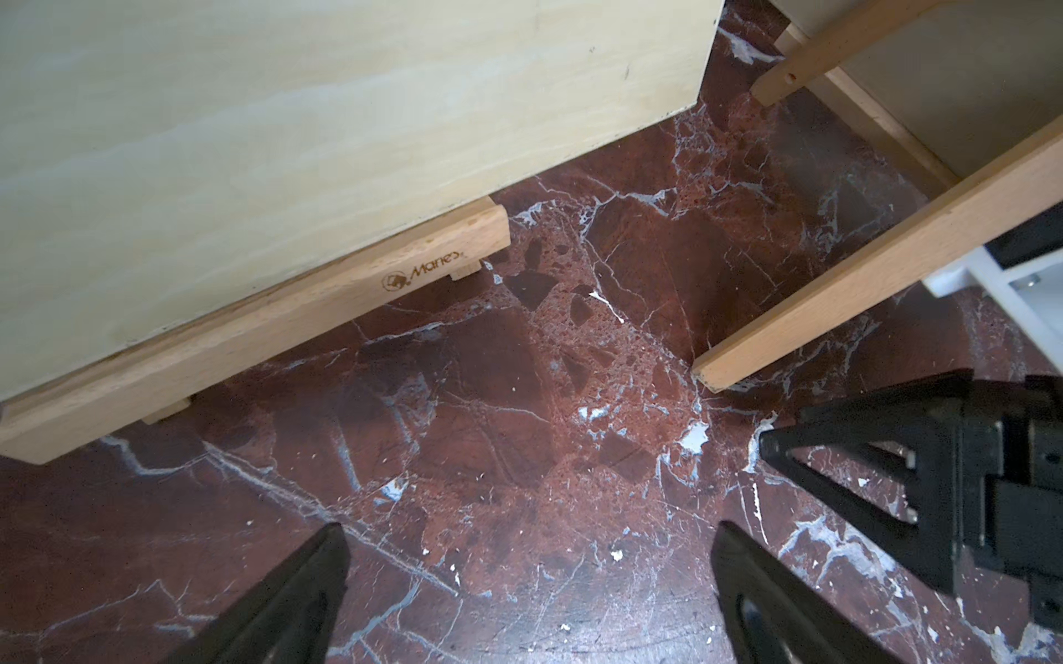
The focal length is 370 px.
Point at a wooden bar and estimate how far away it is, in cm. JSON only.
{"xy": [751, 351], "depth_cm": 20.1}
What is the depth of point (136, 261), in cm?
12.3
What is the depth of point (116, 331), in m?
0.135
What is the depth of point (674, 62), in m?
0.187
